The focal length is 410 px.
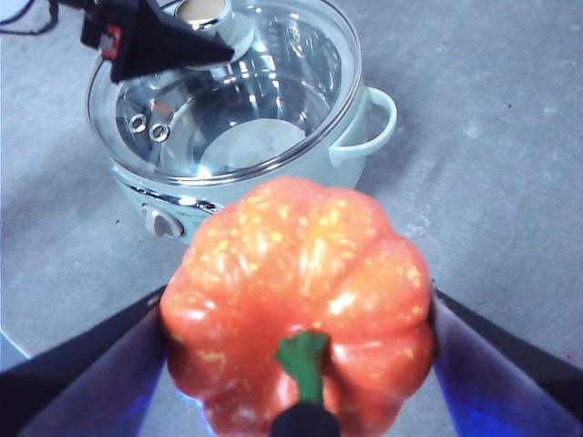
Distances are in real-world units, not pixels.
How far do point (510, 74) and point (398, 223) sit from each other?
249 millimetres

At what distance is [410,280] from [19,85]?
2.335 feet

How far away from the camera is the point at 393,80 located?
519mm

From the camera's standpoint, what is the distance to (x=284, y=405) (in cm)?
9.4

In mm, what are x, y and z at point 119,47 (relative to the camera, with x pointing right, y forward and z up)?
(-132, 304, 125)

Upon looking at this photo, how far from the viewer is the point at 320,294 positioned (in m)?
0.095

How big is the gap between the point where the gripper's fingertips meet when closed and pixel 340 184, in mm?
248

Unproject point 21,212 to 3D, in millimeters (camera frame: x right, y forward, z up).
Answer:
(-329, 489, 5)

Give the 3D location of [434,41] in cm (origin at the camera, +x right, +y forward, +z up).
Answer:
(17.8, 54.4, 23.2)

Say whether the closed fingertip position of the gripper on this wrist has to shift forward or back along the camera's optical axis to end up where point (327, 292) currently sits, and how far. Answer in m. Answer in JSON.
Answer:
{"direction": "back", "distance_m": 0.039}

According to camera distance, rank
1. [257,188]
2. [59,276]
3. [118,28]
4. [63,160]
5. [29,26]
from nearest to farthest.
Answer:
[257,188] → [118,28] → [59,276] → [63,160] → [29,26]

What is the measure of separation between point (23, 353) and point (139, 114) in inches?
10.26

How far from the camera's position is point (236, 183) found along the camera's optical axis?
305mm

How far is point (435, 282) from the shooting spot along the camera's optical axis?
379 mm

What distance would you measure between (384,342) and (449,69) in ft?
1.641

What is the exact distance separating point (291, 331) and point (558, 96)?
506 mm

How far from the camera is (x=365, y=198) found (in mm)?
115

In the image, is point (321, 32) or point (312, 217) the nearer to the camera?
point (312, 217)

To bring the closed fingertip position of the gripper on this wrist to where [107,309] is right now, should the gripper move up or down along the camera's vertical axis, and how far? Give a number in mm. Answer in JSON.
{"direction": "down", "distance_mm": 67}

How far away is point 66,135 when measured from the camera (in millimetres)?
544

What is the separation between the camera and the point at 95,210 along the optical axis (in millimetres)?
475

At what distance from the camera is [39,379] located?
0.212ft

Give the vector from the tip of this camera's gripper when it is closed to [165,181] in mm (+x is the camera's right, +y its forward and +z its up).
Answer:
(-101, 179, 53)

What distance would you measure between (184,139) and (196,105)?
44mm

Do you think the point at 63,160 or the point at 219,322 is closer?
the point at 219,322

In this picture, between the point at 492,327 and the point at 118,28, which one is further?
the point at 118,28

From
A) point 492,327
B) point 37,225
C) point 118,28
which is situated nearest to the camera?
point 492,327
